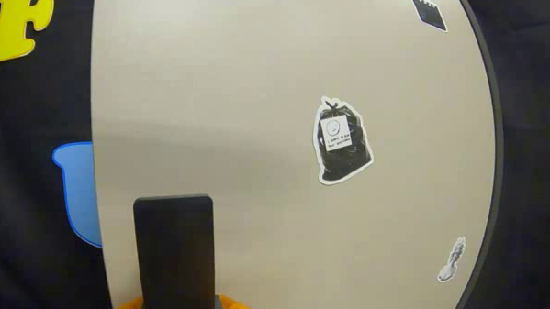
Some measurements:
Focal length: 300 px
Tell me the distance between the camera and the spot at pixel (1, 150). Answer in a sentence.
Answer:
The spot at pixel (1, 150) appears at a camera distance of 52.4 cm.
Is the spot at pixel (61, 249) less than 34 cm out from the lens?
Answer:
No
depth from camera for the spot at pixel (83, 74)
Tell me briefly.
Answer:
The depth of the spot at pixel (83, 74) is 58.6 cm.
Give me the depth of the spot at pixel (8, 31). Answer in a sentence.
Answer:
The distance from the camera to the spot at pixel (8, 31) is 51.6 cm.
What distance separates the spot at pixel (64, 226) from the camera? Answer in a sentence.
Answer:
The spot at pixel (64, 226) lies at roughly 57.3 cm from the camera.
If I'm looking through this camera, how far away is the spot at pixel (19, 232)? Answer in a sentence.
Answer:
The spot at pixel (19, 232) has a depth from the camera of 53.4 cm.
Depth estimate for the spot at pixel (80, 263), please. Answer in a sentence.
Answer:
In camera coordinates, the spot at pixel (80, 263) has a depth of 58.1 cm.
